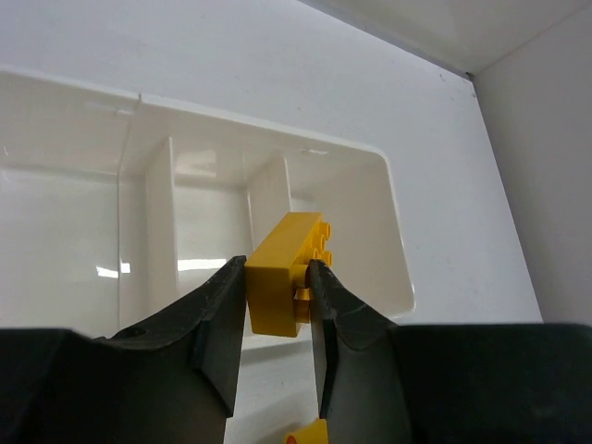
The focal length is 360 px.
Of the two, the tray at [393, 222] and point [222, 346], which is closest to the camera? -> Point [222, 346].
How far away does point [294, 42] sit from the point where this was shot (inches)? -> 16.7 inches.
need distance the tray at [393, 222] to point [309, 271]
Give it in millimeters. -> 174 millimeters.
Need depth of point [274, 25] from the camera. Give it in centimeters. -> 41.3 centimeters.
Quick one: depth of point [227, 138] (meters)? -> 0.244 meters.
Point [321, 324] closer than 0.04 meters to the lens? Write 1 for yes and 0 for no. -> 0
